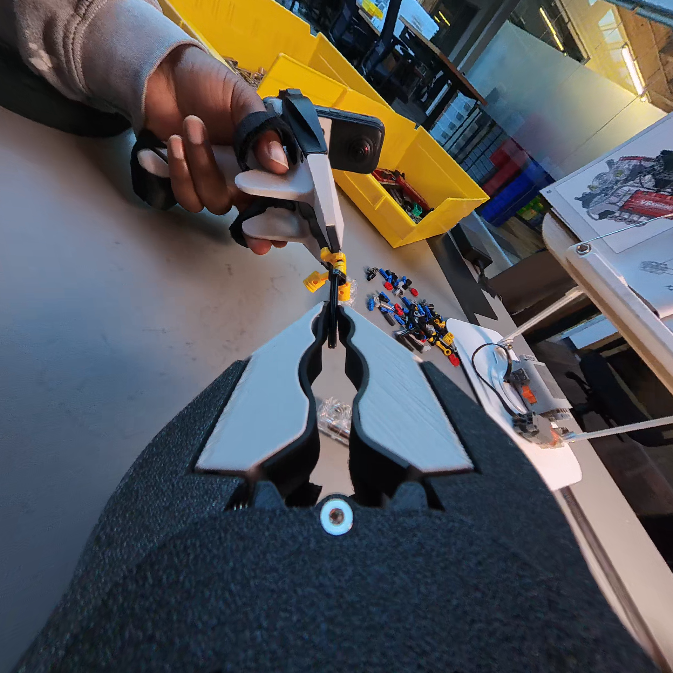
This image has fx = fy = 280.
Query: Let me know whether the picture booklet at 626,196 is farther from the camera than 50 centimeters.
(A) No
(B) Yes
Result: (A)
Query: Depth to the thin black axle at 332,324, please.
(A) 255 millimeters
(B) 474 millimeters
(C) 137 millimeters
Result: (C)
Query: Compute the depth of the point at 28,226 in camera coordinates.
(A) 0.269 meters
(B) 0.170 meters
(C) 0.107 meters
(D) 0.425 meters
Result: (B)
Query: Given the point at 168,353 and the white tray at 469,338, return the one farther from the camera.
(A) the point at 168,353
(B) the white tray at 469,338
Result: (B)
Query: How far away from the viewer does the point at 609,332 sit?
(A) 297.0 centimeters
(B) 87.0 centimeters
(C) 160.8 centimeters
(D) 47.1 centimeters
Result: (A)
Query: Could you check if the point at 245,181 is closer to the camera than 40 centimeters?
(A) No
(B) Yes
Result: (B)
